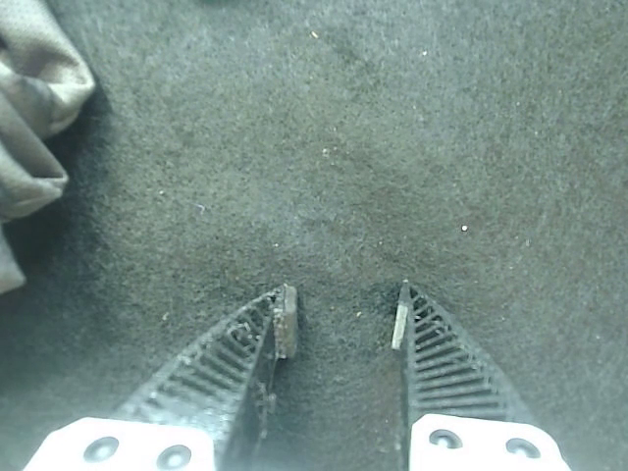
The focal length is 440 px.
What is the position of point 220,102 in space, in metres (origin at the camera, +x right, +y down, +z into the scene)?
(-0.027, -0.038, 0.135)

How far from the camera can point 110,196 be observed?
0.135 m

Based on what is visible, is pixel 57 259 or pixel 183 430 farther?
pixel 57 259

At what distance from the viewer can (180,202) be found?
0.136 m

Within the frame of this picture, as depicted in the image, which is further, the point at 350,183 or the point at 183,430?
the point at 350,183

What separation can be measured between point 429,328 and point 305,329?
0.040 metres

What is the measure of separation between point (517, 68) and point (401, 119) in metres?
0.035

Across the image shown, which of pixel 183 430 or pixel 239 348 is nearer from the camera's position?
pixel 183 430

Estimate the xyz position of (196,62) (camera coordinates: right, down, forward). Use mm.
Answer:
(-34, -50, 134)

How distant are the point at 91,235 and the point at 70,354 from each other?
0.124 feet

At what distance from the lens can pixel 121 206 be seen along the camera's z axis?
5.34 inches

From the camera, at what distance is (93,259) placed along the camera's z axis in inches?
5.36

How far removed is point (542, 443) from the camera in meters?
0.081

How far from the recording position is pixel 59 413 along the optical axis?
13.8cm

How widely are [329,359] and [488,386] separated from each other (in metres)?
0.054

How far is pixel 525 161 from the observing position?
131mm

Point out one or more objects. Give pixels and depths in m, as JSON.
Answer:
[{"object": "grey shirt", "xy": [28, 107], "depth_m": 0.116}]

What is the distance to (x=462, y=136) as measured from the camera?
130 mm
